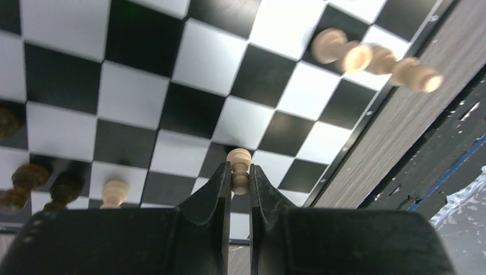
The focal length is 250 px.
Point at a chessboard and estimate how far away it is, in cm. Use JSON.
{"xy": [149, 84], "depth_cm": 13.0}
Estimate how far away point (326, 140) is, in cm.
17.7
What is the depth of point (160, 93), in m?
0.133
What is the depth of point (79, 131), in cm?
13.6
